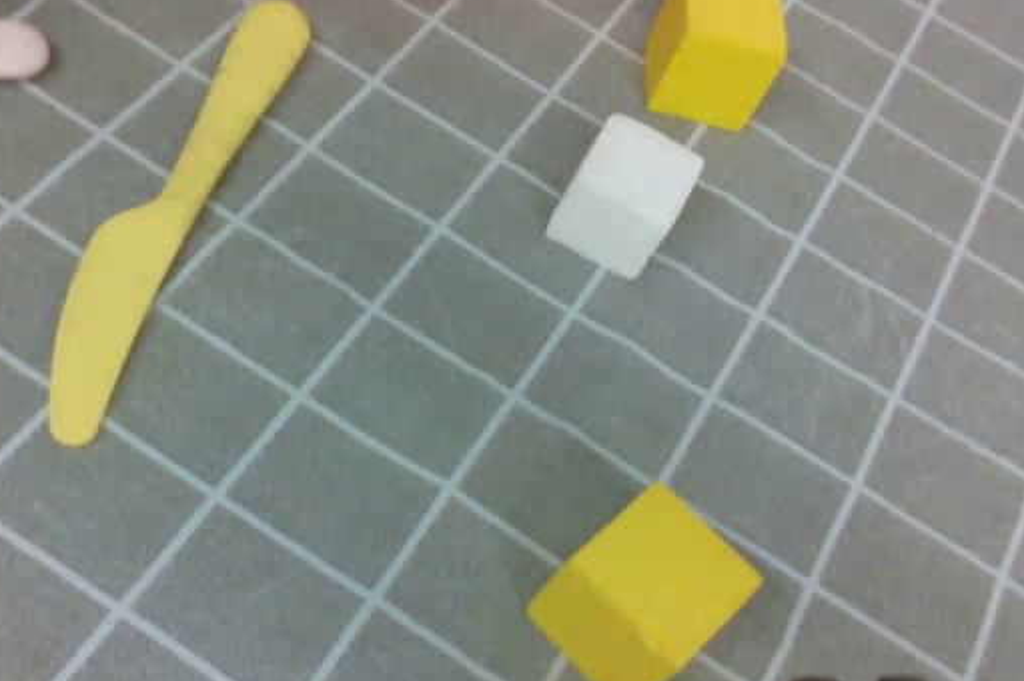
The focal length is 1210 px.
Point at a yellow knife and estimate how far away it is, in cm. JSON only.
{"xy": [175, 215], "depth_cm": 34.5}
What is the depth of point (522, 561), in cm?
31.7
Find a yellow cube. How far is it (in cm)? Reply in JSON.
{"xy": [644, 595], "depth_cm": 27.9}
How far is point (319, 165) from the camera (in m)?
0.372
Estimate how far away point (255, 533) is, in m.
0.304
